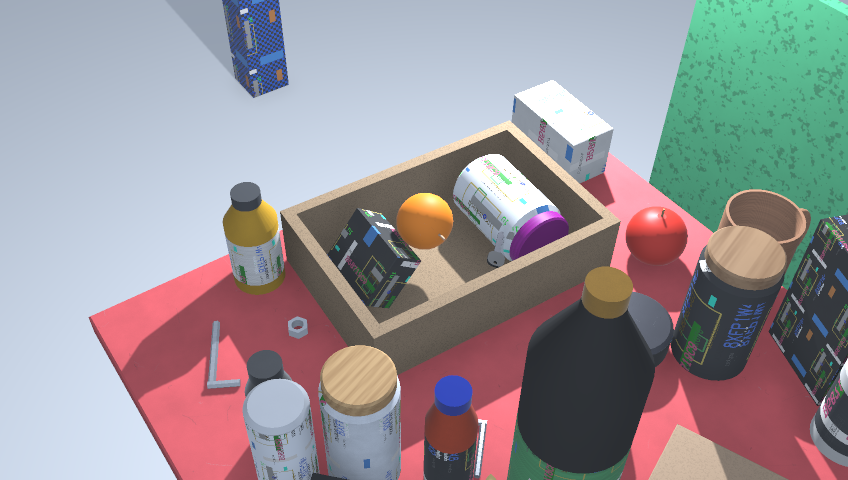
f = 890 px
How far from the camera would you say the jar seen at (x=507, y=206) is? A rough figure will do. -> I'd estimate 951mm.
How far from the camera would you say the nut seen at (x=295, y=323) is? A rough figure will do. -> I'd estimate 924mm.
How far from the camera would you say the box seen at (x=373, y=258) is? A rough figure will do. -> I'd estimate 916mm.
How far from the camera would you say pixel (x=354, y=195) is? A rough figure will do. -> I'd estimate 969mm.
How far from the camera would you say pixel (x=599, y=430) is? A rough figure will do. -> I'd estimate 599mm.
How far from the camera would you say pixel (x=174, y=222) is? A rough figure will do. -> I'd estimate 2318mm.
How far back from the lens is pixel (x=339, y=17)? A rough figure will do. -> 3019mm from the camera.
